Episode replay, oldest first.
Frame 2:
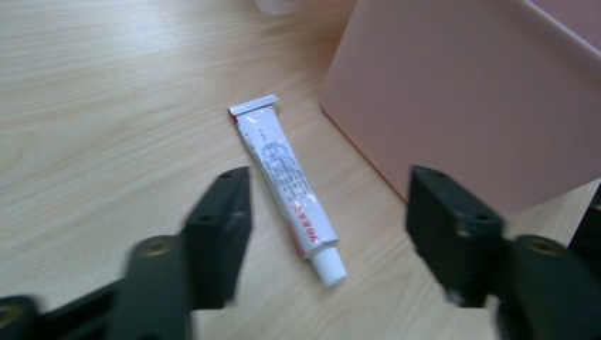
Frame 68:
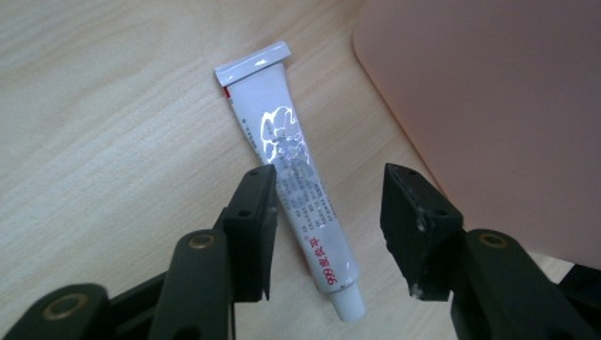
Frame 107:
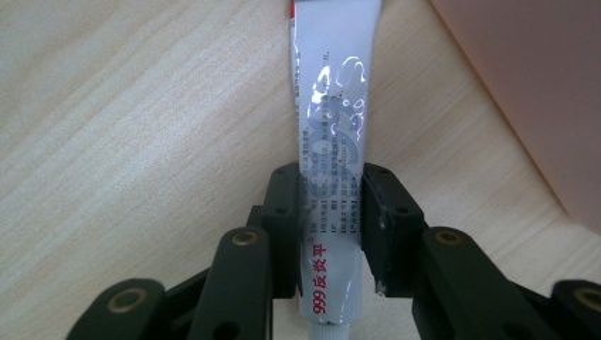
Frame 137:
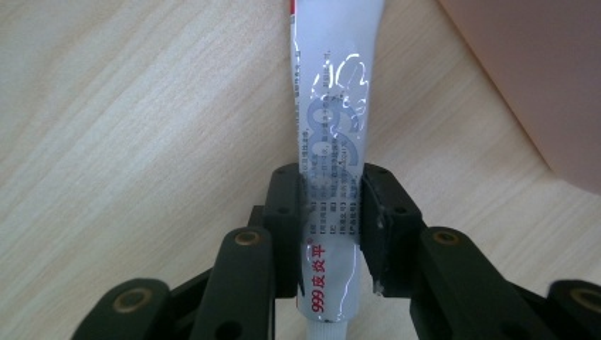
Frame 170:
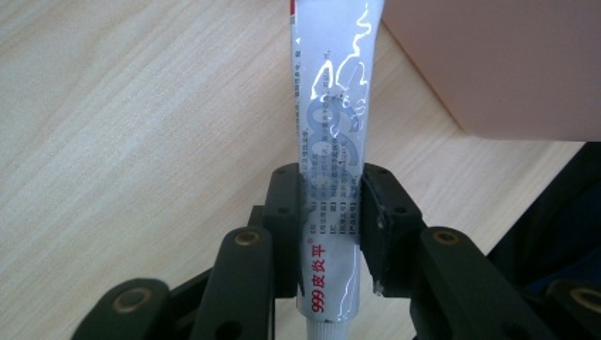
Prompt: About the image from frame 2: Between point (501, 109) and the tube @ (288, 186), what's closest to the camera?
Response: Point (501, 109)

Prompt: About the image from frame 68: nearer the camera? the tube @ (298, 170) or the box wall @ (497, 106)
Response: The box wall

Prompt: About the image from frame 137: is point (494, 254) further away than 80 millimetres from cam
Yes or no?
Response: Yes

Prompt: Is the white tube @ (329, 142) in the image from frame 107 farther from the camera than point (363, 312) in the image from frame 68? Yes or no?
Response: No

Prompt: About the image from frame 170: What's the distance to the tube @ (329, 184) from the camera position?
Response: ~93 millimetres

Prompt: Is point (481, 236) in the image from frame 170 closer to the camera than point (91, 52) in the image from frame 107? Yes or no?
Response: No

